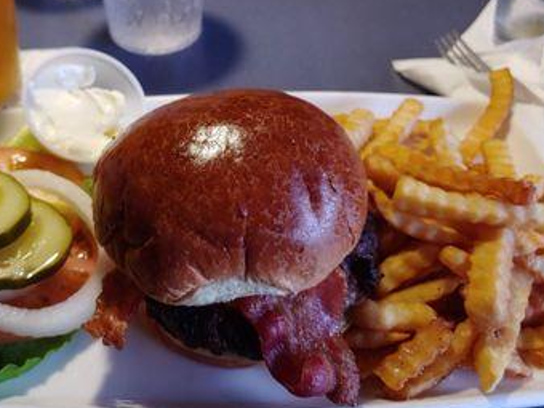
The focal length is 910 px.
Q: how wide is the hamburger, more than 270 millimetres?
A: no
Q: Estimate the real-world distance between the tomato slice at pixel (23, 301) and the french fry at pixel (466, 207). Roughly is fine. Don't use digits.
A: one hundred eighty-three millimetres
